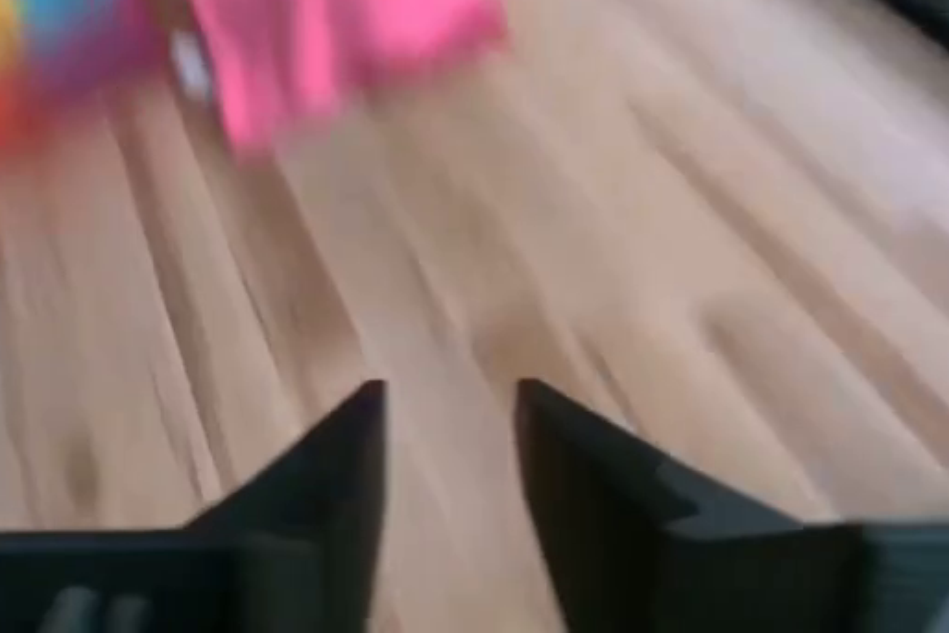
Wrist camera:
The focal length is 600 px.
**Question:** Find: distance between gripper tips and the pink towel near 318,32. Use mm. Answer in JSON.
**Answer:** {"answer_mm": 323}

